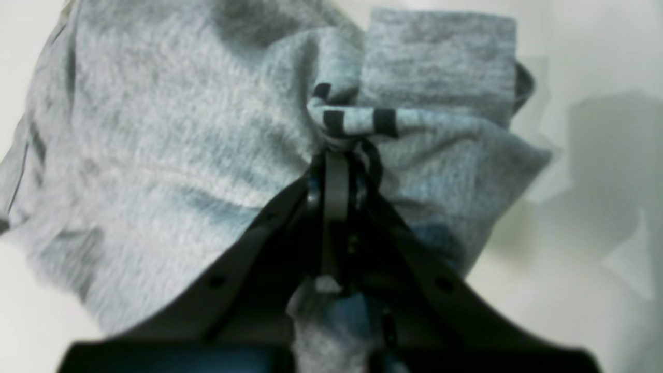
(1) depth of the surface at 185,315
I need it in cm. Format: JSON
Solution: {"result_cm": 5.4}
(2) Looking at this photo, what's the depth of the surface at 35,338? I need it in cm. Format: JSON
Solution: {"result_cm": 18.5}
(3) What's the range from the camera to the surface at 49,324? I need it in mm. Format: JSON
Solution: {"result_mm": 178}
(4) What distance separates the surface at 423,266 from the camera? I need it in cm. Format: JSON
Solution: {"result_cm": 6.8}
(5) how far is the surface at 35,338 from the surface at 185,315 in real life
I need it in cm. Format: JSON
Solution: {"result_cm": 23.2}
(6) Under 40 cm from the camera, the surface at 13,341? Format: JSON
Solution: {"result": true}
